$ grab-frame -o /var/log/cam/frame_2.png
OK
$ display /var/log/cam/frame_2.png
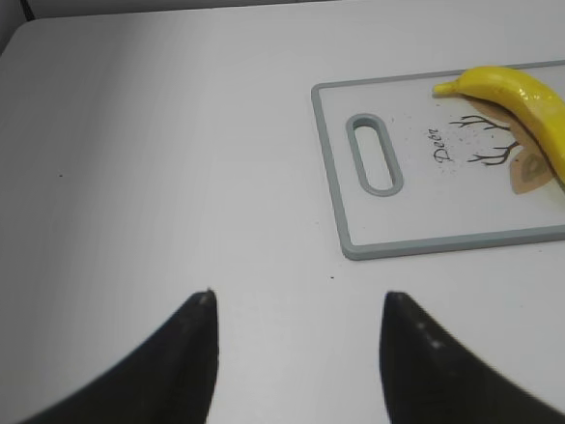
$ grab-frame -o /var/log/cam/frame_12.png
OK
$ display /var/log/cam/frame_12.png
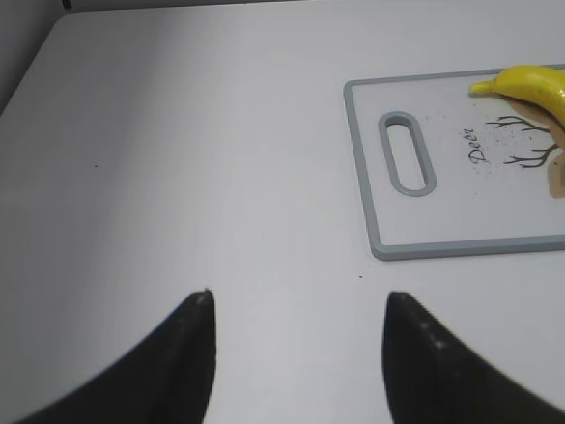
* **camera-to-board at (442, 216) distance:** 0.396 m
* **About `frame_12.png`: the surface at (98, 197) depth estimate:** 0.445 m
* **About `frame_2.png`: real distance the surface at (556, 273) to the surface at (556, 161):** 0.104 m
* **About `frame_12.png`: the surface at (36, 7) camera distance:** 0.622 m
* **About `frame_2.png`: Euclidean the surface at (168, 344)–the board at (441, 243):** 0.328 m
